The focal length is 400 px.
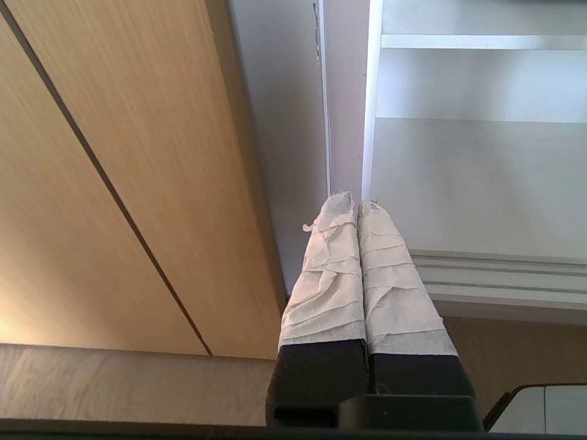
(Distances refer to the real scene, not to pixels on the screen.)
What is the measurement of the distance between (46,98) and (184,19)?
25.4 cm

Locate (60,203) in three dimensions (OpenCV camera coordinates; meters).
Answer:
(-0.424, -0.031, 0.743)

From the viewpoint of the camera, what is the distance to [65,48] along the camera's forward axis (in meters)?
0.508

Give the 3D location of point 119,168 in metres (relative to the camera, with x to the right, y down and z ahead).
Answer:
(-0.279, -0.083, 0.655)

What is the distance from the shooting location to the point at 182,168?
63.7 centimetres

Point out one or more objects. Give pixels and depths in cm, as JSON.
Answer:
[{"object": "tan wooden door", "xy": [75, 172], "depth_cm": 67.6}]

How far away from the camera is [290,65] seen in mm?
628

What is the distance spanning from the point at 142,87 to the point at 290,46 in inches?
8.87

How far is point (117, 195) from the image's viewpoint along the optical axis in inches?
27.90

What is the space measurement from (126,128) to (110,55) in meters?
0.110

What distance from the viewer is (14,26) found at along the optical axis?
49.6cm

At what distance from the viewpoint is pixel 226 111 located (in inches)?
21.35

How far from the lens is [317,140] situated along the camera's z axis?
734 mm

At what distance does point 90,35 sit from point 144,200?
287 mm

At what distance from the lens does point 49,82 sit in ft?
1.807
